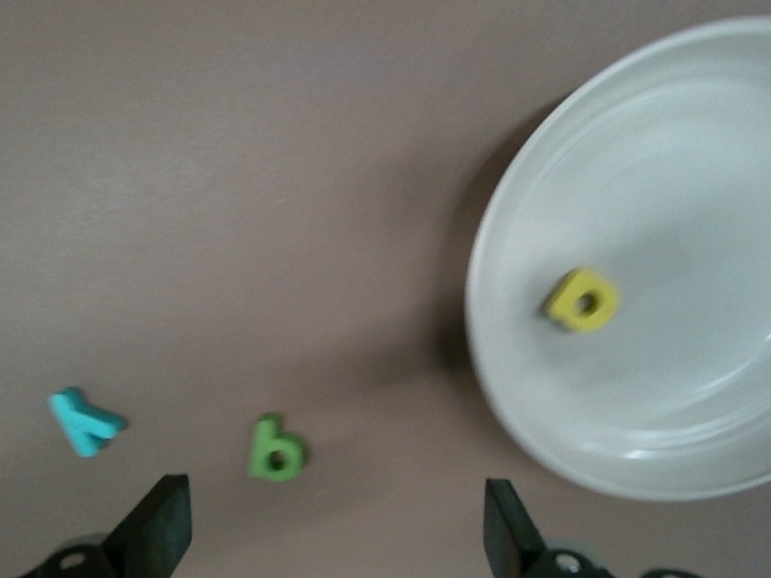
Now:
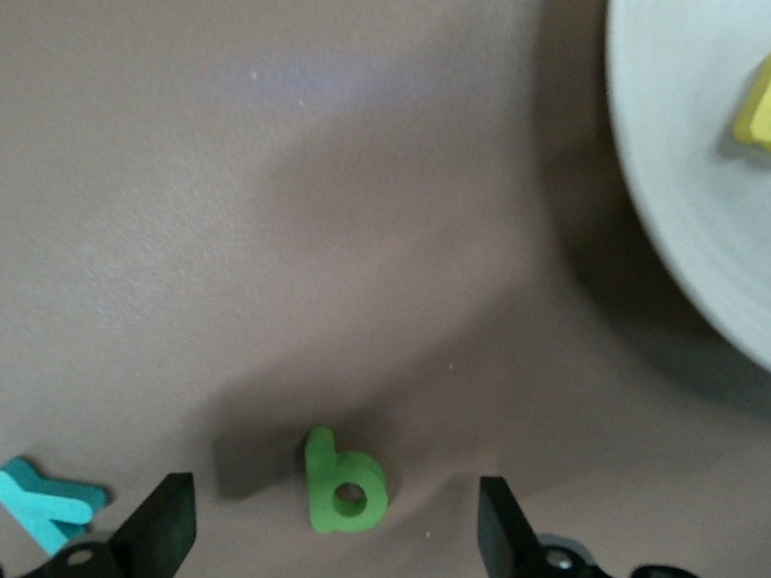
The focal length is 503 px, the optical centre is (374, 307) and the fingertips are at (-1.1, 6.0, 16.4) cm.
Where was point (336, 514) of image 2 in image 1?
[265, 468]
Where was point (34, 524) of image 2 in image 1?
[73, 433]
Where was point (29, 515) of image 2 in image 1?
[71, 426]
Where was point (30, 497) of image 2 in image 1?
[75, 415]
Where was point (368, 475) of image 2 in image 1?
[291, 449]
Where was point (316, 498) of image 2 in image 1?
[254, 457]
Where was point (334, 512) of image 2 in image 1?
[264, 467]
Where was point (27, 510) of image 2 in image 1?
[71, 423]
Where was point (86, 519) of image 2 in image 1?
[109, 435]
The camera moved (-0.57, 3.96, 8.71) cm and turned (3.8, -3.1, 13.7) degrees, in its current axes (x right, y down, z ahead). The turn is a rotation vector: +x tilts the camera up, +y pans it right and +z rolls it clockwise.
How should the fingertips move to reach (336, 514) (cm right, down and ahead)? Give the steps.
Match in image 1: (265, 468)
Lens distortion: small
Without the rotation = (265, 468) rotated by (-3.8, 3.1, -13.7) degrees = (336, 522)
Shift in y = 522 - 514 = 8 px, too small to triangulate
Estimated depth ≈ 15.3 cm
Right of the camera = (x - centre x) × depth / focal length = (336 - 374) × 15.3 / 503 = -1.2 cm
Down from the camera = (y - centre y) × depth / focal length = (514 - 307) × 15.3 / 503 = 6.3 cm
Offset = (right, down, depth) - fingertips = (-1.2, 6.3, 15.3) - (-1.1, 6.0, 16.4) = (-0.1, 0.3, -1.1) cm
Between the fingers? yes
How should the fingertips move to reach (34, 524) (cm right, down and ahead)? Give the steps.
Match in image 1: (73, 433)
Lens distortion: small
Without the rotation = (73, 433) rotated by (-3.8, 3.1, -13.7) degrees = (144, 529)
Shift in x = 144 - 34 = 110 px
Pixels from centre = 144 - 374 = -230 px
Depth = (focal length × move right - pixels from centre × move ahead) / shift = (503 × (-0.57) - (-230) × 8.71) / 110 = (-286.71 - (-2003.3)) / 110 = 1716.59 / 110 = 15.6 cm
Right of the camera ≈ -10.7 cm
Down from the camera ≈ 6.8 cm
Offset = (right, down, depth) - fingertips = (-10.7, 6.8, 15.6) - (-1.1, 6.0, 16.4) = (-9.6, 0.8, -0.8) cm
Between the fingers? no
